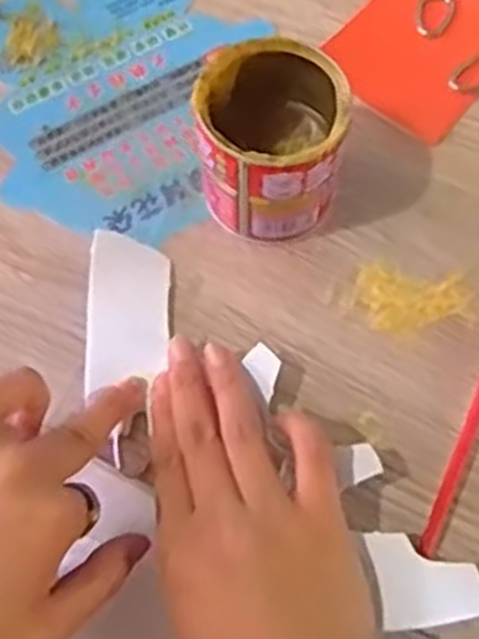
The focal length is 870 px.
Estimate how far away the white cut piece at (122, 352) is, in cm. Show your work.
Endpoints: (129, 237), (120, 470)
Real size ≈ 10.2 cm
Size in the image = sqrt((129 - 120)^2 + (470 - 237)^2) = 233 px
Depth = focal length * real size / size in the image = 870 * 10.2 / 233 = 38.1 cm
